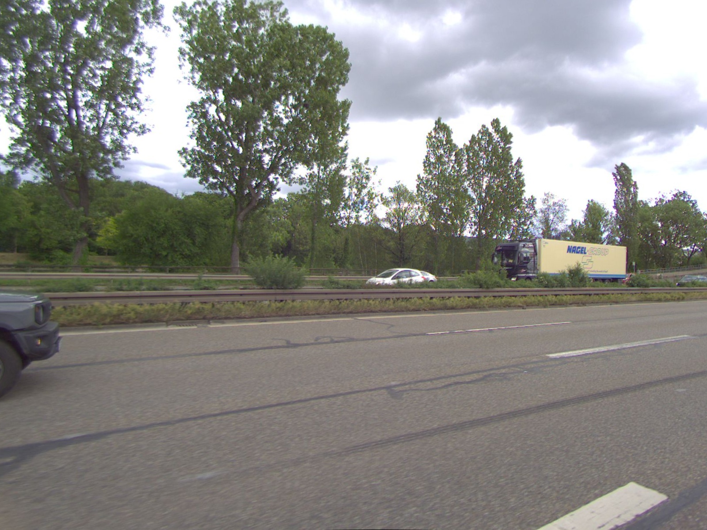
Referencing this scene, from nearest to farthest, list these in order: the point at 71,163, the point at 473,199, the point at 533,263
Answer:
the point at 71,163
the point at 533,263
the point at 473,199

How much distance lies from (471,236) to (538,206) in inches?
726

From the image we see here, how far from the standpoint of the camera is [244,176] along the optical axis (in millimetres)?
34236

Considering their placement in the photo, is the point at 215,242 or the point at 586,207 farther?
the point at 586,207

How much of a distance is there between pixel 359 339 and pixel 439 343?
1594 millimetres

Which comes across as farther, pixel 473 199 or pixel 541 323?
pixel 473 199

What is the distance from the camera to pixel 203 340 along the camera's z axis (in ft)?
28.1

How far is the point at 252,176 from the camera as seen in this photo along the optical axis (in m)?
33.9

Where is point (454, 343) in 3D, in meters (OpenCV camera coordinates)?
(1.96, 1.46, 8.33)

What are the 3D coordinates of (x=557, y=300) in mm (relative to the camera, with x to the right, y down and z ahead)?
(9258, 1525, 19144)

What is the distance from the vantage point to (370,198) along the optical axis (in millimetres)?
45922

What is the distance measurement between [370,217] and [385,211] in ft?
22.2

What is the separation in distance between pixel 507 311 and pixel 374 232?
32.3m

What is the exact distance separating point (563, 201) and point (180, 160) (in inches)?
2132

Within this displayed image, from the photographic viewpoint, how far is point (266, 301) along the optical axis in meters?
12.6

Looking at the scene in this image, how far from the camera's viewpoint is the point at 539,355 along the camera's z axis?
7.26 m

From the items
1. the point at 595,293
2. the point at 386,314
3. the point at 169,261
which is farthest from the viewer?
the point at 169,261

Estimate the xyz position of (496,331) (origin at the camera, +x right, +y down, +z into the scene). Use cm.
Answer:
(335, 150, 997)

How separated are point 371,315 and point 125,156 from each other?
25.6 metres

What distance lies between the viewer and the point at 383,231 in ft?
172

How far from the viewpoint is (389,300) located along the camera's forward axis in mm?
14912

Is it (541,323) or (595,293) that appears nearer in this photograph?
(541,323)

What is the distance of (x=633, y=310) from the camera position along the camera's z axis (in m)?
16.1
